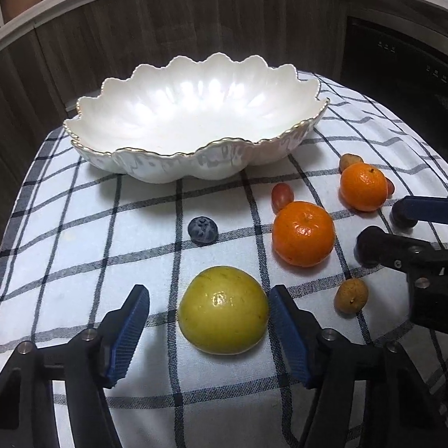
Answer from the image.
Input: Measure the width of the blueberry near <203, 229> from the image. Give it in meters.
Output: 0.022
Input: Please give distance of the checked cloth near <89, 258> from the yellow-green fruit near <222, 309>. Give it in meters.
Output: 0.131
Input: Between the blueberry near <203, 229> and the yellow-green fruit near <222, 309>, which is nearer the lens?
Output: yellow-green fruit
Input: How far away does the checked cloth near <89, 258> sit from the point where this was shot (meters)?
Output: 0.177
